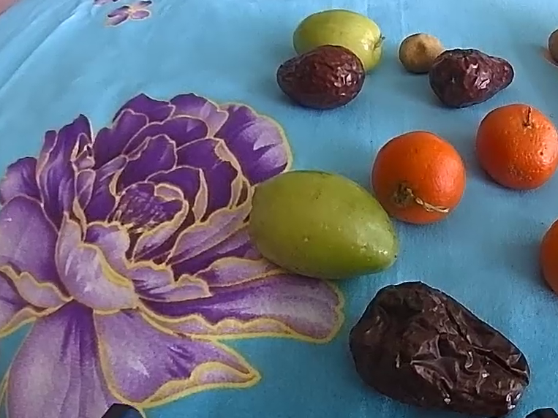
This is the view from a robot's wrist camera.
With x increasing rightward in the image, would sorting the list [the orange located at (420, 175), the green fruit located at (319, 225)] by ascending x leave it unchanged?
No.

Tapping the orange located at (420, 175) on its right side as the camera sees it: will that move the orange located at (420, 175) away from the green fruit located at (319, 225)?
No.

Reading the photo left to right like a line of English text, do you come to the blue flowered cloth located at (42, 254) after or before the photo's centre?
Before.

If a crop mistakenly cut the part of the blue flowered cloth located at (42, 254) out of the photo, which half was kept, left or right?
Right.

